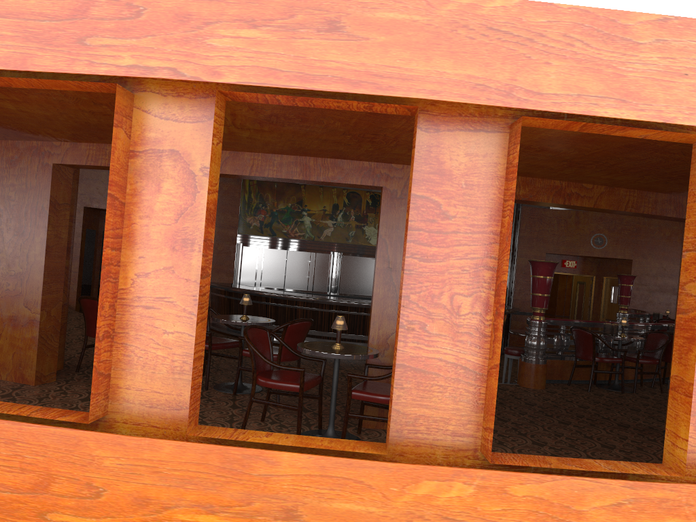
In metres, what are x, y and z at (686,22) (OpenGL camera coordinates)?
(1.37, 1.00, -2.44)

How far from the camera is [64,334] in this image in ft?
20.7

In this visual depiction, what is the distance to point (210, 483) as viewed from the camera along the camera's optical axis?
2.45m

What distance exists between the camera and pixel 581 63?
7.96ft

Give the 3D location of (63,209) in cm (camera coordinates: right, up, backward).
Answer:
(-269, 57, -570)

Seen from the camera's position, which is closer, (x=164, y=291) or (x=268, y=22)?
(x=268, y=22)

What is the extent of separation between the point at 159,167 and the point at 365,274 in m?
12.3

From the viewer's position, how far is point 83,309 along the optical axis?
6199mm

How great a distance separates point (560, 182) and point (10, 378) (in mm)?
5306

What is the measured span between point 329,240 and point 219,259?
2.66 meters

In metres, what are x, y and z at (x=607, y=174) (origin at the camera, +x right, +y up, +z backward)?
(2.02, 0.74, -4.69)

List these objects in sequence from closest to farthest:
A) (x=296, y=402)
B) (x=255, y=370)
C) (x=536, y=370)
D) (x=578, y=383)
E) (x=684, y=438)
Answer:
(x=684, y=438)
(x=255, y=370)
(x=296, y=402)
(x=536, y=370)
(x=578, y=383)

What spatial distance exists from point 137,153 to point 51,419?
120 cm

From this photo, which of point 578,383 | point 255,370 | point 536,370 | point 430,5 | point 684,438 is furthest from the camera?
point 578,383

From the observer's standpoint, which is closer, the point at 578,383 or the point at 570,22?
the point at 570,22

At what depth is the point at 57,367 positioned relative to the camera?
626 centimetres

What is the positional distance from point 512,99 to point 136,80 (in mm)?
1631

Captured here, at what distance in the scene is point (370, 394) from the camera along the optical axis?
173 inches

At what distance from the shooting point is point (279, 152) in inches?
198

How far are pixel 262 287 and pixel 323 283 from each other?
1488 millimetres

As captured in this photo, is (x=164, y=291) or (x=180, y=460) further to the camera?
(x=164, y=291)

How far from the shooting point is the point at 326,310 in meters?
11.8

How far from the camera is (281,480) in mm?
2441
